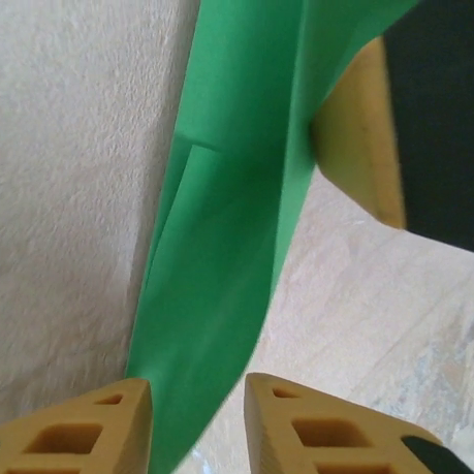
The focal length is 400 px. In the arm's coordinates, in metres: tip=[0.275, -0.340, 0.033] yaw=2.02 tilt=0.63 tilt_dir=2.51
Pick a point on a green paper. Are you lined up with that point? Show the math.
Green paper: pixel (267, 59)
Spot straight below the gripper: (166, 368)
Offset right in the picture ≈ 0.029 m
Offset up in the picture ≈ 0.079 m
Picture right, in the arm's axes = (cos(yaw), sin(yaw)) = (cos(2.02), sin(2.02)) = (-0.434, 0.901)
Picture up, in the arm's axes = (-sin(yaw), cos(yaw)) = (-0.901, -0.434)
Move = offset right × picture right + offset up × picture up = 0.029 × (-0.434, 0.901) + 0.079 × (-0.901, -0.434) = (-0.084, -0.008) m
Goal = tip + move = (0.275, -0.340) + (-0.084, -0.008) = (0.191, -0.348) m
Distance to move = √((-0.084)² + (-0.008)²) = 0.084 m
Lined up (within 0.02 m)? 0.084 ≥ 0.02, so no
